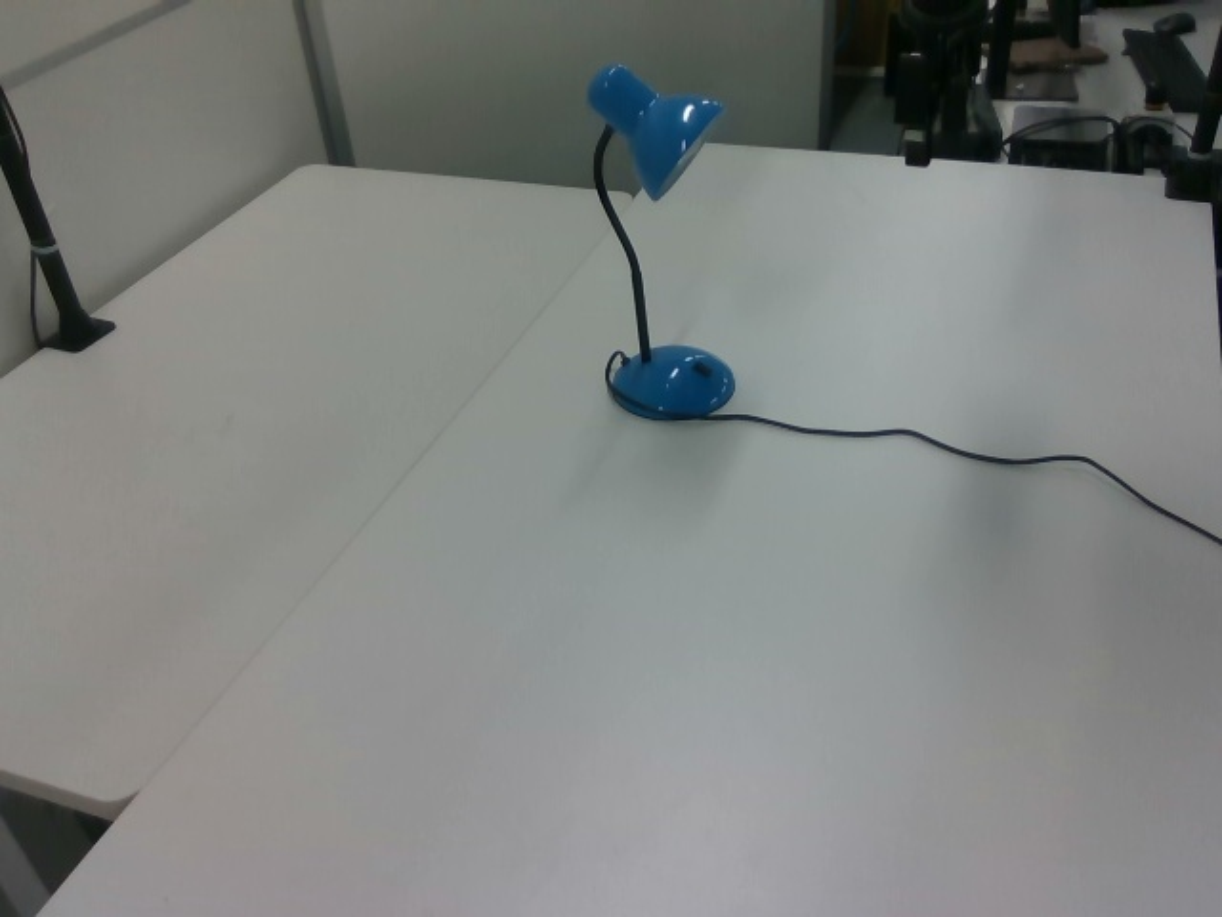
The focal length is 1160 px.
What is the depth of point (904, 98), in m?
0.997
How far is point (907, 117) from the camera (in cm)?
99.7
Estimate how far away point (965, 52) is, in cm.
102.2
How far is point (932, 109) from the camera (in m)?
1.007
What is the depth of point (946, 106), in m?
1.093
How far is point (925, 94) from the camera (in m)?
0.982
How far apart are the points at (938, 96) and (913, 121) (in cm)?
3.5
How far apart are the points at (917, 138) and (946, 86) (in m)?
0.048
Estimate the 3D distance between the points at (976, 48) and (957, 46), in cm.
5.4
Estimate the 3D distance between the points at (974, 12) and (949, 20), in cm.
2.2
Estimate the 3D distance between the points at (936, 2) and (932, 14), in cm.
1.0
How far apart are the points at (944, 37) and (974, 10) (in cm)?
3.1
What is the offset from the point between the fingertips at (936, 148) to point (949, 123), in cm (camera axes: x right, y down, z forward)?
2.0, -3.0, 2.6
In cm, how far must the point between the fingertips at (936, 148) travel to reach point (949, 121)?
4.5
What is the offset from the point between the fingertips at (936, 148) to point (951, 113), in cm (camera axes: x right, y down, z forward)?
2.0, -3.8, 2.0
